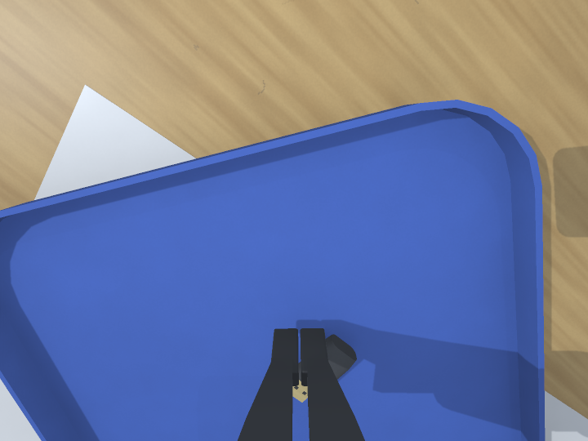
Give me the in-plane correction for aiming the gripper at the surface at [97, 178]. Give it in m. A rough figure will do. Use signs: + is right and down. [-0.09, -0.07]
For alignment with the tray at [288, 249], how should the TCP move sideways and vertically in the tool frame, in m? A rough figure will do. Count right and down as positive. [+0.00, -0.04]
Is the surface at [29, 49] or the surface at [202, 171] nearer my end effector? surface at [202, 171]
